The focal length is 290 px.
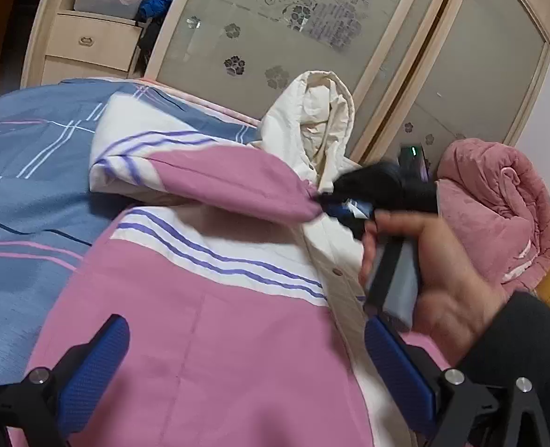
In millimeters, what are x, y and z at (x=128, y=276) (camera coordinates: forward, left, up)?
(193, 109, -40)

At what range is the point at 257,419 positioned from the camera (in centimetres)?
16.3

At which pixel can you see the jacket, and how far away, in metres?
[208,358], 0.184 metres

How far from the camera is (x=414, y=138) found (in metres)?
1.206

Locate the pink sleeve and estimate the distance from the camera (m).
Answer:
(227, 180), 0.285 m

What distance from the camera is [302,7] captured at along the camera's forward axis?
0.847 metres

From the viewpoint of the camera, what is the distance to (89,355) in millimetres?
72

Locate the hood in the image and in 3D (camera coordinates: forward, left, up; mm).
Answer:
(316, 119), at (652, -101, 247)

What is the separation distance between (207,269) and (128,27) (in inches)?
43.63

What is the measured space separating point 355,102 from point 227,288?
106.5 centimetres

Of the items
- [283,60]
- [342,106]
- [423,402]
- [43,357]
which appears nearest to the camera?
[423,402]

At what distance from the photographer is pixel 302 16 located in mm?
869

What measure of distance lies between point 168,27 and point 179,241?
955 millimetres

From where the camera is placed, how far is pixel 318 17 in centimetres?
87.5

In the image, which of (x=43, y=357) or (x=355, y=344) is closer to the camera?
(x=43, y=357)

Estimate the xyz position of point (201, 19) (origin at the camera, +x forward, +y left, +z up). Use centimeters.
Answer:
(82.7, 24.2, 74.6)

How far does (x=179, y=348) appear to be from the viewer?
6.98 inches

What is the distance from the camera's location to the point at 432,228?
8.48 inches

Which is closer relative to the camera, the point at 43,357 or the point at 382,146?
the point at 43,357

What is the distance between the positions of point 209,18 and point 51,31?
0.710 metres
